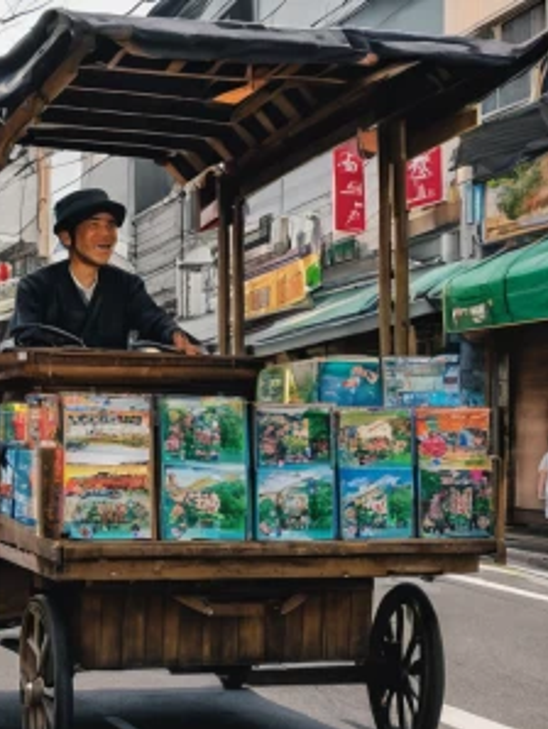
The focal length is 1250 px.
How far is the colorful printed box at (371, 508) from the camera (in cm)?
464.8
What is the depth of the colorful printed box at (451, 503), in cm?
471.5
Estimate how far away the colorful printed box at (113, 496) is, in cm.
438.7
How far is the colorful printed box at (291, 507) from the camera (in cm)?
457.8
